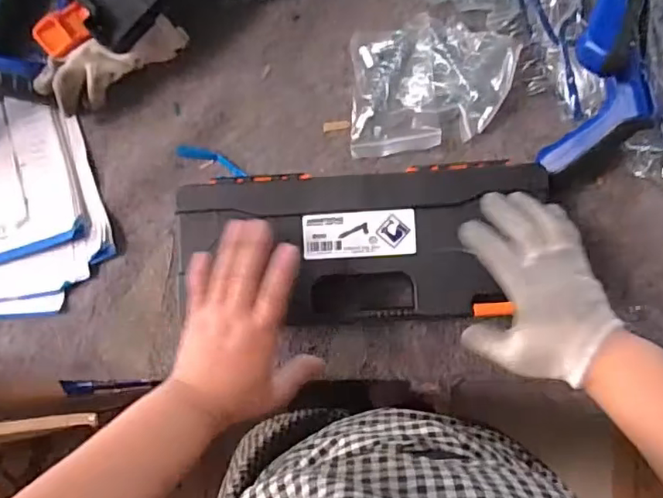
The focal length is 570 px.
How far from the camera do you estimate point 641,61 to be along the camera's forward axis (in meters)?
0.513

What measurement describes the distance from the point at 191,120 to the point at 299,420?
0.361m

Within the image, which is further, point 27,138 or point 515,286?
point 27,138

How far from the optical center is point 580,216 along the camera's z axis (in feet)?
1.803

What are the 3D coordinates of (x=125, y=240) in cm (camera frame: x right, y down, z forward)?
(-20.7, -0.6, 59.1)

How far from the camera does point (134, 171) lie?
59.6cm

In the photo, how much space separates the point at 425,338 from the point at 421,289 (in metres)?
0.068

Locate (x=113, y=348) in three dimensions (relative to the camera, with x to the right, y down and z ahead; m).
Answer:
(-0.217, 0.102, 0.578)

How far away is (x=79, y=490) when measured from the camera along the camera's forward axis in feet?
1.156

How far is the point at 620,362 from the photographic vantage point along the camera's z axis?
399 millimetres

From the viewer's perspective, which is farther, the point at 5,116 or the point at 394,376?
the point at 5,116

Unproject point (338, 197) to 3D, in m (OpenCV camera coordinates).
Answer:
(0.008, -0.046, 0.529)

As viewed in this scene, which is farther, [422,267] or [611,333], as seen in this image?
[422,267]

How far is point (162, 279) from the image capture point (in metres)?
0.582

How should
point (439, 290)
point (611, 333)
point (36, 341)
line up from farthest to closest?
1. point (36, 341)
2. point (439, 290)
3. point (611, 333)

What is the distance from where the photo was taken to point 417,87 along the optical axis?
0.560 meters

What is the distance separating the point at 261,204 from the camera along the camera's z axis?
1.763 ft

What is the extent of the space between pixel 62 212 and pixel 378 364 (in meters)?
0.359

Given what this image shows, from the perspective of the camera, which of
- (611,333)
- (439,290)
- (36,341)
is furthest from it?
(36,341)

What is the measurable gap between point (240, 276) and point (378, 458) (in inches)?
8.02

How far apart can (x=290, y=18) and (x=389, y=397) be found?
0.876 metres

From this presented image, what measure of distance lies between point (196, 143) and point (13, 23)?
21.2 cm

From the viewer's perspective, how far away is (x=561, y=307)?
16.51 inches
